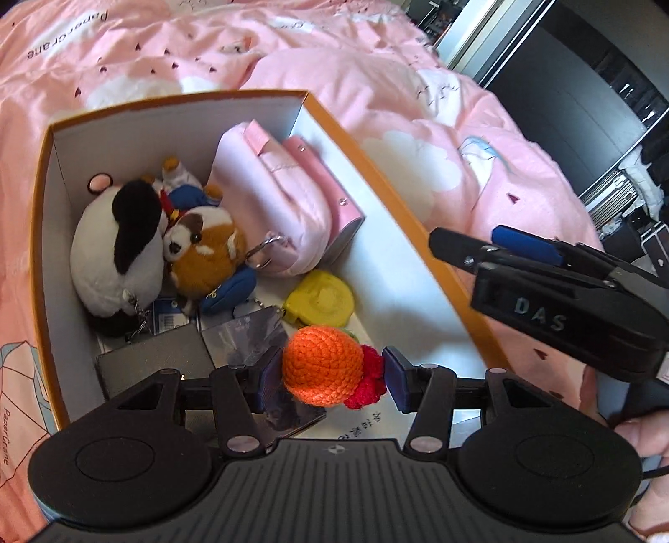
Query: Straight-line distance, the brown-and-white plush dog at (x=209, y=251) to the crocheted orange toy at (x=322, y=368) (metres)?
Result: About 0.12 m
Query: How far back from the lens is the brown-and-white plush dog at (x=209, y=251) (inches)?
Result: About 8 in
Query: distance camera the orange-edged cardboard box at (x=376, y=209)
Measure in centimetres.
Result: About 22 cm
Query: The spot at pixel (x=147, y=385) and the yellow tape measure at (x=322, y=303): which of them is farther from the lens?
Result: The yellow tape measure at (x=322, y=303)
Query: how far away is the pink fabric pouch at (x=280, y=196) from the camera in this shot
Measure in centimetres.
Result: About 21 cm
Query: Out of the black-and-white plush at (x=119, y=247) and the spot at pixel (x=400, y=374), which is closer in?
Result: The spot at pixel (x=400, y=374)
